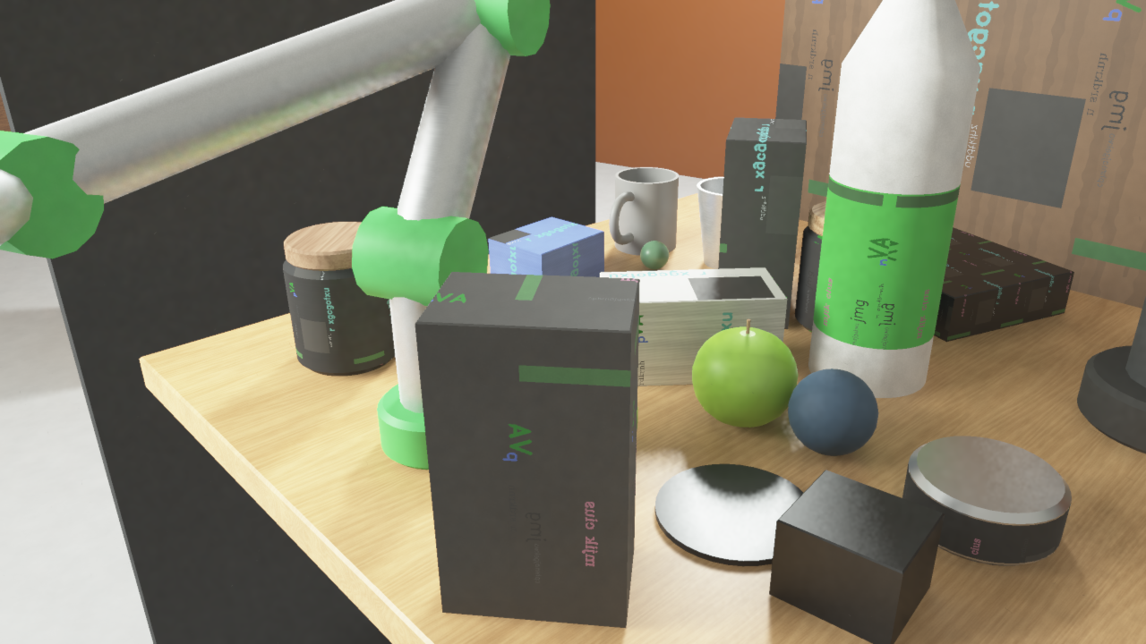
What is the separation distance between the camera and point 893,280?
1.988ft

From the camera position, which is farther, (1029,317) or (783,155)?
(1029,317)

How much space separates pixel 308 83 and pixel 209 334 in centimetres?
57.3

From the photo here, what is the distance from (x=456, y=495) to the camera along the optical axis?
414 mm

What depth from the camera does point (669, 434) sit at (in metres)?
0.602

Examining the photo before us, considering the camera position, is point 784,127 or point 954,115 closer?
point 954,115

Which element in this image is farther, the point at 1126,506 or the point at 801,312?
the point at 801,312

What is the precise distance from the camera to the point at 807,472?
55.8cm

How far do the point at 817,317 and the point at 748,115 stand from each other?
9.904ft

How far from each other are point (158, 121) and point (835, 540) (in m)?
0.396

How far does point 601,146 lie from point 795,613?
366.4cm

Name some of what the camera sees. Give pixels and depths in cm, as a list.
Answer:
- mug (644,208): 90.8 cm

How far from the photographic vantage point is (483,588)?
0.436m

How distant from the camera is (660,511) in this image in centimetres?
51.6

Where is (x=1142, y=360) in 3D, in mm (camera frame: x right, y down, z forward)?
(381, 25, 583)

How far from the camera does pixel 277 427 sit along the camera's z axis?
24.29 inches

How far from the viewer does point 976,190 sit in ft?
3.439

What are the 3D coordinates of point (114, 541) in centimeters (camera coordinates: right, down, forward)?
(-81.7, 39.1, 155.2)
